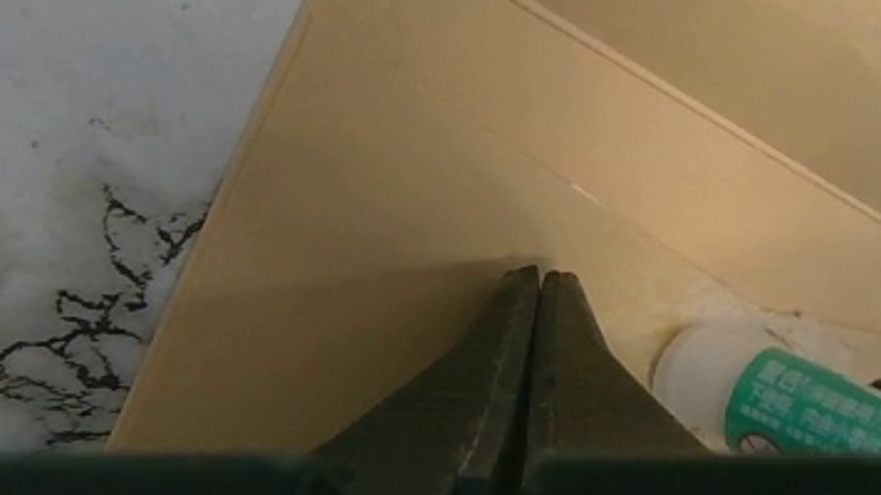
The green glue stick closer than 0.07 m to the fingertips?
yes

